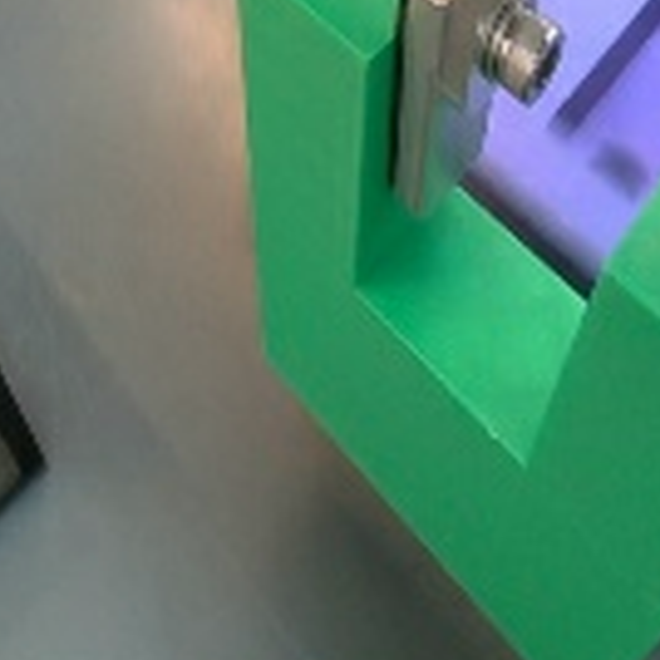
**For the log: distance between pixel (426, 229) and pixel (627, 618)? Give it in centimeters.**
7.1 cm

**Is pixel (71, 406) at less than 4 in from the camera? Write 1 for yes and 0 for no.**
0

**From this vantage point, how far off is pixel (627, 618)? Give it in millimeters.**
146 mm

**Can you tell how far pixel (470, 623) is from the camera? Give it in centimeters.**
21.4 cm

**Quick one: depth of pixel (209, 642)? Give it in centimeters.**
21.2 cm

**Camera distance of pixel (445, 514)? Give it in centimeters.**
18.1 cm

